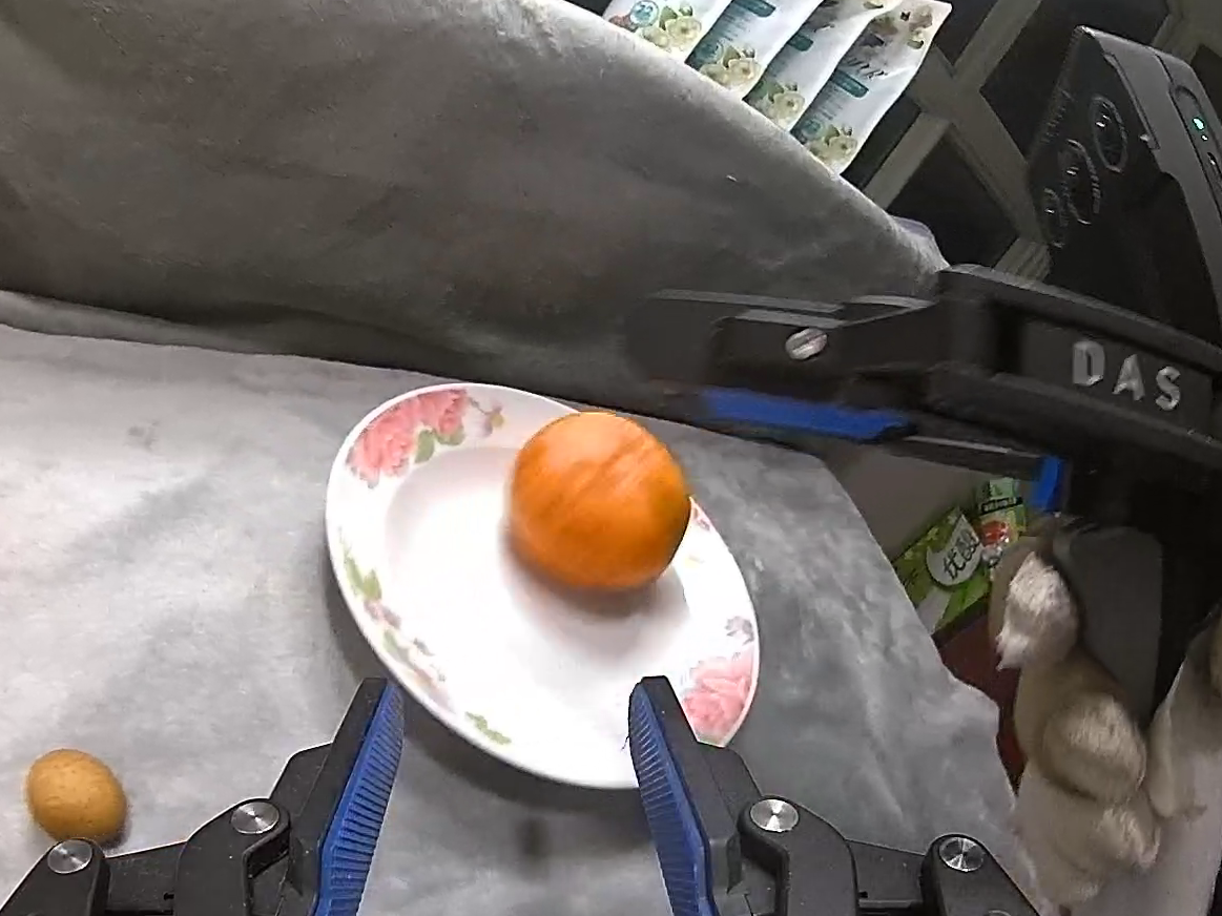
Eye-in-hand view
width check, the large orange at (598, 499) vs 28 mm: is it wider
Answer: Yes
